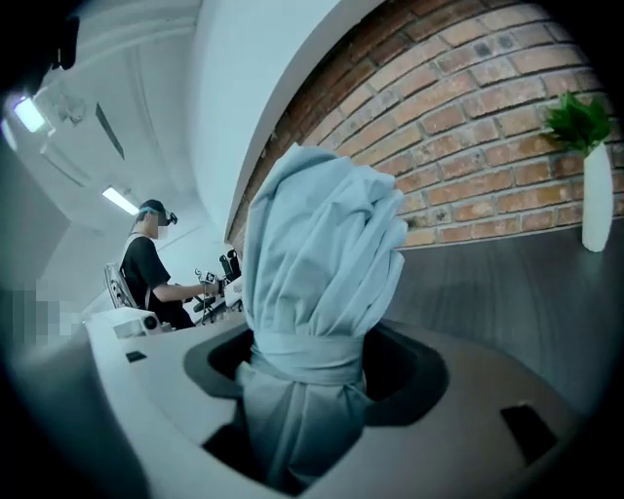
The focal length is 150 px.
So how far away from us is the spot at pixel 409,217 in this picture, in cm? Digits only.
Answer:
41.8
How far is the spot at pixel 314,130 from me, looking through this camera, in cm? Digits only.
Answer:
48.2
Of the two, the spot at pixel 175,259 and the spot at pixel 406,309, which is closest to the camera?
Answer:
spot at pixel 406,309
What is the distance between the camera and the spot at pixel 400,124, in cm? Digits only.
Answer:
29.5
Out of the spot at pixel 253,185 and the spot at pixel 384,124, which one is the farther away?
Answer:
spot at pixel 253,185
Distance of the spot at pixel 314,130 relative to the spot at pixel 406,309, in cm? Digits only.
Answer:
65.1
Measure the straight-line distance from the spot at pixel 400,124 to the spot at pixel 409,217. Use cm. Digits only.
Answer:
28.0
